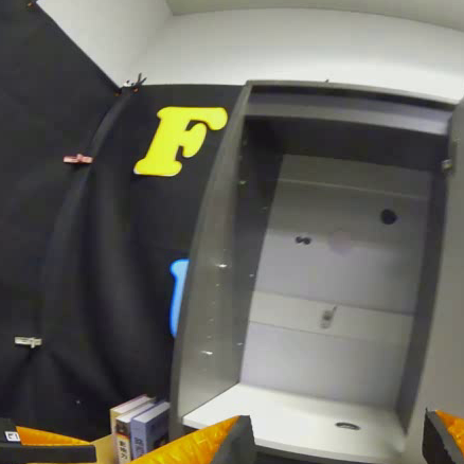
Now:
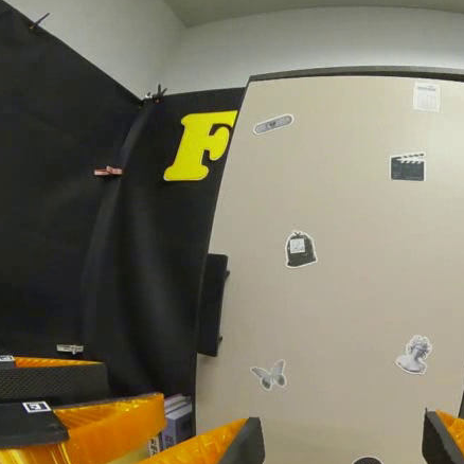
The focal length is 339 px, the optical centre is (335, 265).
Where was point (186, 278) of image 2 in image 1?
[152, 274]
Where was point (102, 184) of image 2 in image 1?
[70, 173]
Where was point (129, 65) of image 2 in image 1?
[112, 50]
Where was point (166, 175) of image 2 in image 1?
[137, 168]
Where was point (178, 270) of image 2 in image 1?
[143, 266]
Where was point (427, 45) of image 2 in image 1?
[408, 54]
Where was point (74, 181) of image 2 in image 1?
[44, 168]
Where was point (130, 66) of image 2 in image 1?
[113, 51]
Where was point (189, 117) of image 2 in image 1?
[166, 109]
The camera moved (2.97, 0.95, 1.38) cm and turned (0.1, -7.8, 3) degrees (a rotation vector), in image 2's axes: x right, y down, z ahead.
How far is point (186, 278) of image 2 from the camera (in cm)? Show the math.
Same point in image 1: (152, 274)
Lens distortion: too large to triangulate
Estimated depth ≈ 95.4 cm
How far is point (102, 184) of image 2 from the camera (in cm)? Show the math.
Same point in image 1: (70, 173)
Lens distortion: too large to triangulate
Estimated depth ≈ 96.4 cm
